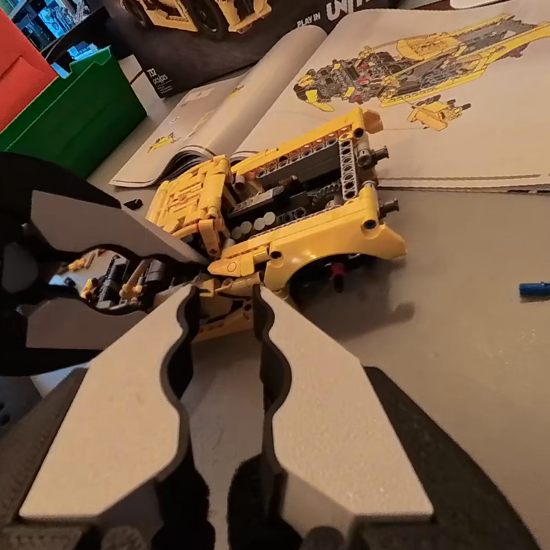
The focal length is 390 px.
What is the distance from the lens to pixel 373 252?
0.643 feet

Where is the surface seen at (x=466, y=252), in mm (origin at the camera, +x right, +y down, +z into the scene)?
(94, -9, 214)

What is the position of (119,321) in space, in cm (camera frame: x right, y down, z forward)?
(-8.0, 2.4, 18.7)

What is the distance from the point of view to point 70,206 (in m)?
0.175

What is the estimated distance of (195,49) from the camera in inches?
22.57

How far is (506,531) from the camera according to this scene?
60mm

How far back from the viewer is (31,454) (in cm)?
6.4

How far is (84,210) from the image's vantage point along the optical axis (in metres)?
0.178

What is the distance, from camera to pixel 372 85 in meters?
0.348

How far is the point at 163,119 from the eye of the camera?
1.991 ft

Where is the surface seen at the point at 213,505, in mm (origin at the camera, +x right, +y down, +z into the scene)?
(-31, 115, 176)

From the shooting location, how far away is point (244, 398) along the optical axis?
212mm
